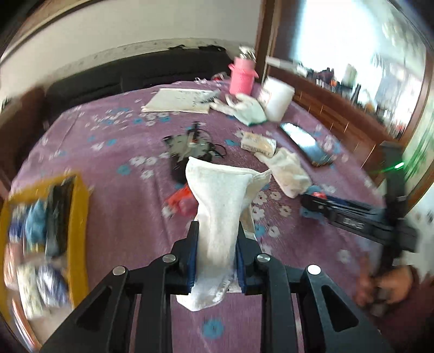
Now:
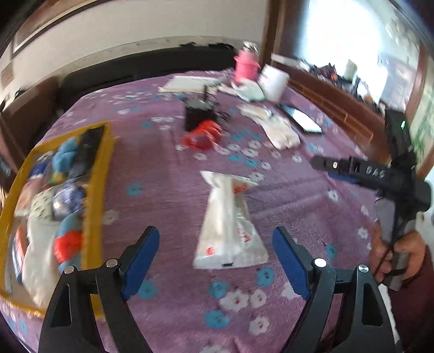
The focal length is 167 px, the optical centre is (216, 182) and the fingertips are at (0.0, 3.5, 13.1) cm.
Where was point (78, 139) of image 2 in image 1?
[44, 202]
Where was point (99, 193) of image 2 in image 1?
[79, 287]
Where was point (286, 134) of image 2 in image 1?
[298, 177]
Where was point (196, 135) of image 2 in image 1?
[186, 197]
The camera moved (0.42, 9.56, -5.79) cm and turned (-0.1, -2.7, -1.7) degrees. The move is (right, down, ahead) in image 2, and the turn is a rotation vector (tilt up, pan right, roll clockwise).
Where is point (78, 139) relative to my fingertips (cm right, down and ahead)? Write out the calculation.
In image 1: (44, 202)
Lens distortion: too large to triangulate
Estimated depth ≈ 20.5 cm
Right of the camera ≈ -23.5 cm
Down from the camera ≈ -7.3 cm
From the fingertips = (right, down, depth) - fingertips = (-23.5, -7.3, 20.5) - (0.0, 3.5, 13.1) = (-23.5, -10.8, 7.4) cm
Between the fingers? no
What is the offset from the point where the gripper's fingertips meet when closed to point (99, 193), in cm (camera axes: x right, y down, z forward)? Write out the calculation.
In image 1: (79, 287)
Lens distortion: too large to triangulate
Estimated depth ≈ 17.3 cm
Right of the camera ≈ -14.8 cm
Down from the camera ≈ 1.4 cm
From the fingertips = (right, down, depth) - fingertips = (-14.8, 1.4, 17.3) - (0.0, 3.5, 13.1) = (-14.8, -2.1, 4.2) cm
Between the fingers? no
